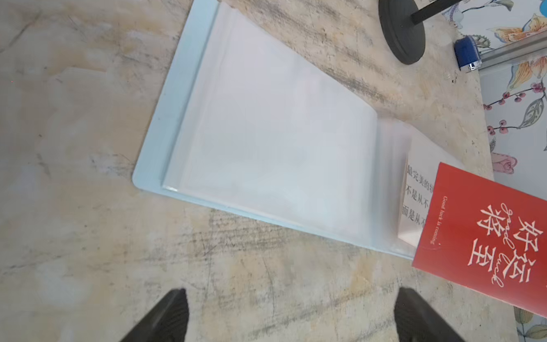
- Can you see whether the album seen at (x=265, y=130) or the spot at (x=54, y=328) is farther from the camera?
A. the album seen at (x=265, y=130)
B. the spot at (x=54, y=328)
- A
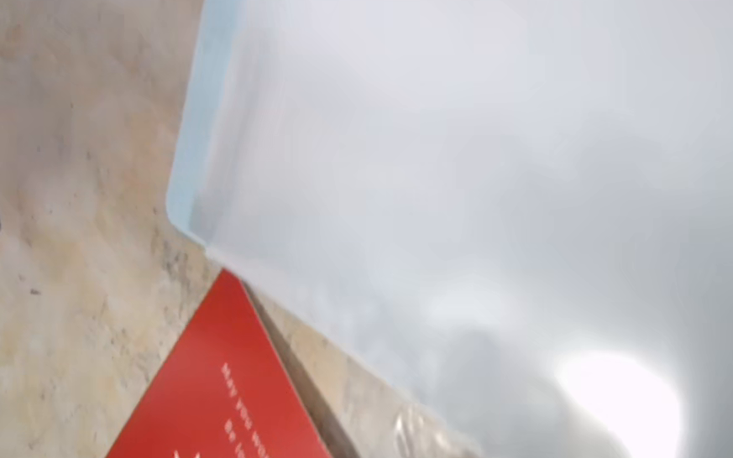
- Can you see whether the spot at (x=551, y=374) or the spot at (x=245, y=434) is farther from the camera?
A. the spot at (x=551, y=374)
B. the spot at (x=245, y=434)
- B
